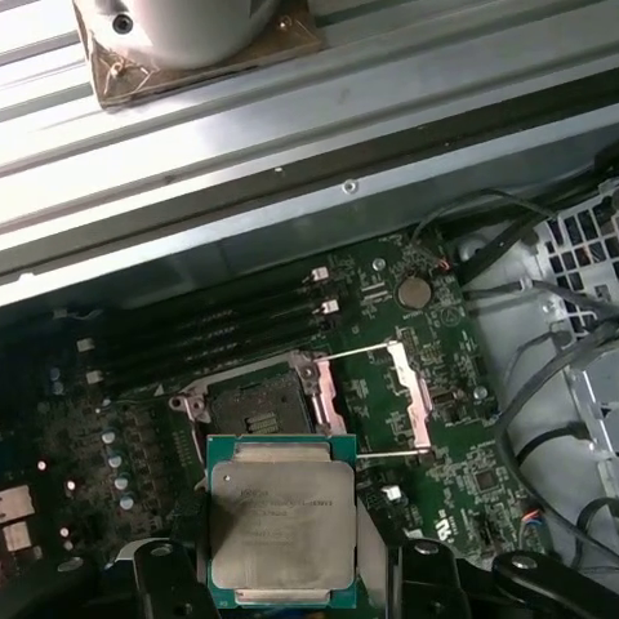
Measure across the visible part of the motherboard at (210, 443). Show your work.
Actual span ~ 30.5 cm
Endpoints: (0, 484), (493, 389)
Apparent span = sqrt((493 - 0)**2 + (484 - 389)**2) = 502 px
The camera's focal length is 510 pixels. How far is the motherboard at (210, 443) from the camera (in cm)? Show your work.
Depth = focal length * actual span / apparent span = 510 * 30.5 / 502 = 31.0 cm
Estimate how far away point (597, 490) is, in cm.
32.3
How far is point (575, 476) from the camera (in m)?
0.323
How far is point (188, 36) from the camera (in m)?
0.324
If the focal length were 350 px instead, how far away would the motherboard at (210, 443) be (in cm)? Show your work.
Depth = focal length * actual span / apparent span = 350 * 30.5 / 502 = 21.3 cm
